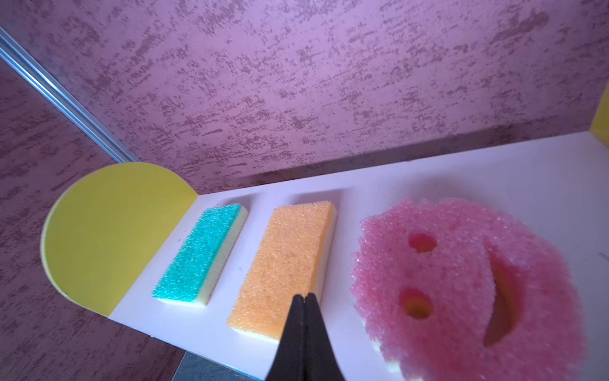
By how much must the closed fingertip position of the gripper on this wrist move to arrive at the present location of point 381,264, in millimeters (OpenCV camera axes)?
(50, -6, 35)

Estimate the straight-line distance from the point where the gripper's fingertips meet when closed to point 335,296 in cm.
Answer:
8.5

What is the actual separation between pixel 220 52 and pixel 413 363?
1.283 ft

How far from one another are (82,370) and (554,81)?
1007 millimetres

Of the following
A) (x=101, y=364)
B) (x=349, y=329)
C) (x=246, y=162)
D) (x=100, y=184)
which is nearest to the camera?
(x=349, y=329)

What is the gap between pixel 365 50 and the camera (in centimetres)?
27.1

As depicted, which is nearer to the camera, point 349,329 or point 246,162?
point 349,329

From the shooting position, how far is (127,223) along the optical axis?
0.302m

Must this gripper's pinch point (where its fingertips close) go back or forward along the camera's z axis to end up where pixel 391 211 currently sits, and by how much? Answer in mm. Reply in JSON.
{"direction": "forward", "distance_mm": 57}

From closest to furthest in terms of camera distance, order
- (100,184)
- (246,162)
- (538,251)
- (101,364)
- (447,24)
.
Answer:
(538,251), (447,24), (100,184), (246,162), (101,364)

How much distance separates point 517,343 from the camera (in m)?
0.087

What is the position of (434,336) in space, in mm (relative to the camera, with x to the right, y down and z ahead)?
(62, 65, 98)

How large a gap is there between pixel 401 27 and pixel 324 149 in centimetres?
19.7

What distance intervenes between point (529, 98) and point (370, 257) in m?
0.298

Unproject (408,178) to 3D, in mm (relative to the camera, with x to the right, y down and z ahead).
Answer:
(109, -6, 216)

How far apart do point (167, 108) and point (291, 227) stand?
15.86 inches

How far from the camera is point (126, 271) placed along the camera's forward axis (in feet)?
0.968

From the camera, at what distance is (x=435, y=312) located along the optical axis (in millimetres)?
104

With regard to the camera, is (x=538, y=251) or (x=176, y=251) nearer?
(x=538, y=251)

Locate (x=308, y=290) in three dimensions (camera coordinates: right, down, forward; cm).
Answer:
(0.6, 7.3, 15.9)

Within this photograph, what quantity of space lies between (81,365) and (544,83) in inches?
39.15

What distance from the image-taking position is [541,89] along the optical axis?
0.249 meters

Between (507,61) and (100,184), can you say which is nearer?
(507,61)

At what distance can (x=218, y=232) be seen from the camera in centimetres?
26.0

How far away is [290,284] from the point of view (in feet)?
0.558

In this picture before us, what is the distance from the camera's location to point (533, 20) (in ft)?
0.703

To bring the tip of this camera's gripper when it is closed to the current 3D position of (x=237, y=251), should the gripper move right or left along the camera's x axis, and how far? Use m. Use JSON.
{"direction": "left", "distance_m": 0.073}
